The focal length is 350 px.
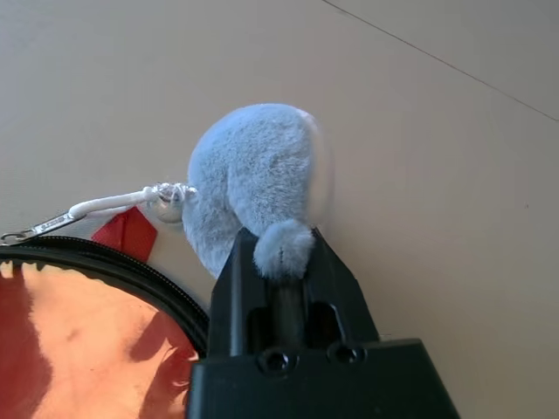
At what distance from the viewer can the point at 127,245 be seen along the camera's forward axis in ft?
0.57

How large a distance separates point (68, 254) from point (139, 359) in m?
0.06

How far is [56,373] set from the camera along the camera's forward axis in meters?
0.15

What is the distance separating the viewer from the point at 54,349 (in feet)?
0.49

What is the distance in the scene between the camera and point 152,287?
165 millimetres

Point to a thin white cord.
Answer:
(109, 203)

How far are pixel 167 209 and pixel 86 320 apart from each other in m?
0.06

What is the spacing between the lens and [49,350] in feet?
0.49

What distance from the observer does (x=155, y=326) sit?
15.9 centimetres

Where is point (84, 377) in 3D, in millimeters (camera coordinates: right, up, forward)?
(-83, -73, 148)

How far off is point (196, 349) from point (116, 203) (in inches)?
3.29

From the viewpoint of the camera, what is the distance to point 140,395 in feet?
0.49

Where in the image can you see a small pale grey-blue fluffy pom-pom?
(254, 183)

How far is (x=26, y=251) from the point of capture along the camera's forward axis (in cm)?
16.0

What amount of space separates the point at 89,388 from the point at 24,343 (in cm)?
3.5

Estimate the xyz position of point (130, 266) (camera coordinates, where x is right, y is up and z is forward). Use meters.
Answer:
(-0.071, -0.028, 0.169)
